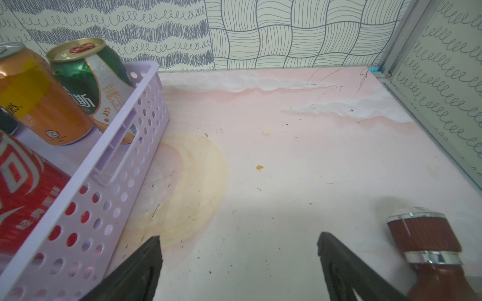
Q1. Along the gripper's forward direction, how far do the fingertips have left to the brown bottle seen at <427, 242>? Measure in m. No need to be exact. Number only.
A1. 0.02

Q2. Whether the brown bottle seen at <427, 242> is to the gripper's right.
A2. yes

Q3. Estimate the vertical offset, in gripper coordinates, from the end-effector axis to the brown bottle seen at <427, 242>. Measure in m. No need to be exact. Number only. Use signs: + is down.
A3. 0.03

